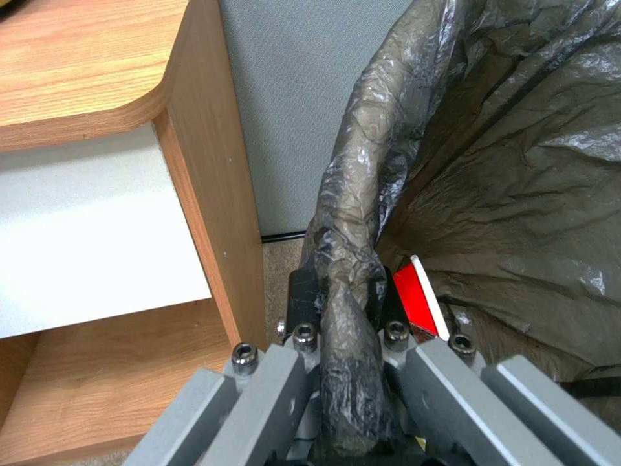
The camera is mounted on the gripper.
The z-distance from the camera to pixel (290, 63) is 541 mm.
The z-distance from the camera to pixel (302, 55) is 535 mm.
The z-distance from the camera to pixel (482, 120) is 199 mm.
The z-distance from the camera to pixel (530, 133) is 199 mm.
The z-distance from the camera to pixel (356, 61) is 551 mm.
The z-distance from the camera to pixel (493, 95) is 191 mm.
